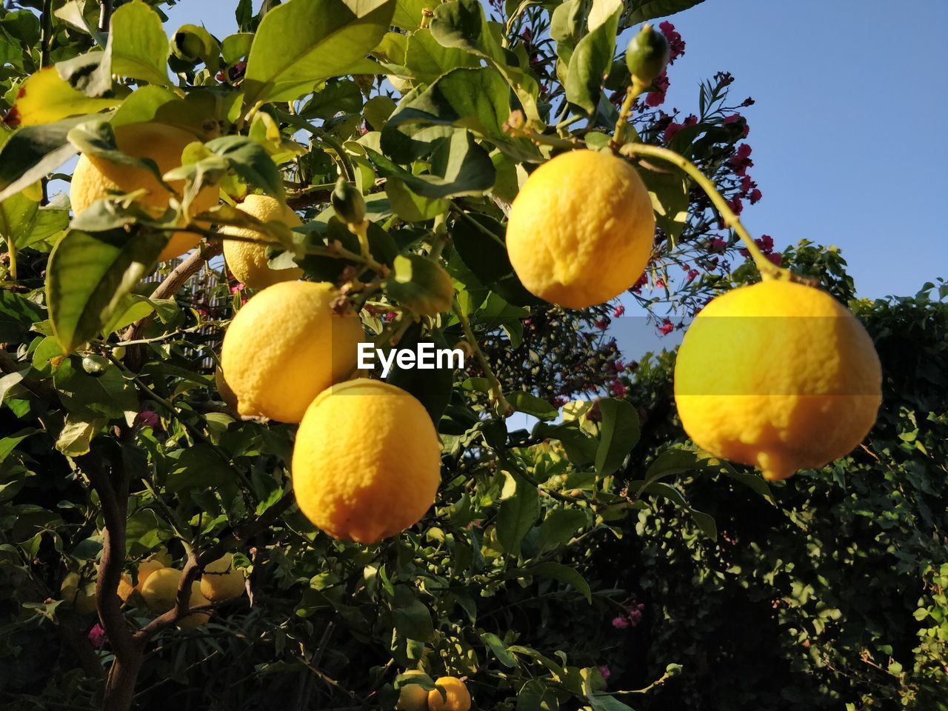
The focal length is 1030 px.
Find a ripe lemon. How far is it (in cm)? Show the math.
Pixel: (778, 378)
Endpoints: (675, 366), (880, 391)
Apparent span = √((880 − 675)² + (391 − 366)²) = 207 px
Actual span ≈ 7.1 cm
Depth = focal length × actual span ÷ apparent span = 1030 × 7.1 ÷ 207 = 35.3 cm
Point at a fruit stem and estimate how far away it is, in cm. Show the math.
Pixel: (718, 204)
Endpoints: (626, 143), (806, 280)
Apparent span = √((806 − 626)² + (280 − 143)²) = 226 px
Actual span ≈ 7.9 cm
Depth = focal length × actual span ÷ apparent span = 1030 × 7.9 ÷ 226 = 36.0 cm
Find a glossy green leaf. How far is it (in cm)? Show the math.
Pixel: (95, 278)
Endpoints: (53, 330), (142, 231)
Apparent span = √((142 − 53)² + (330 − 231)²) = 133 px
Actual span ≈ 4.8 cm
Depth = focal length × actual span ÷ apparent span = 1030 × 4.8 ÷ 133 = 37.2 cm
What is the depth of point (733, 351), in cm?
35.6
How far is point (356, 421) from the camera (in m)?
0.38
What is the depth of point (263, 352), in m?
0.39
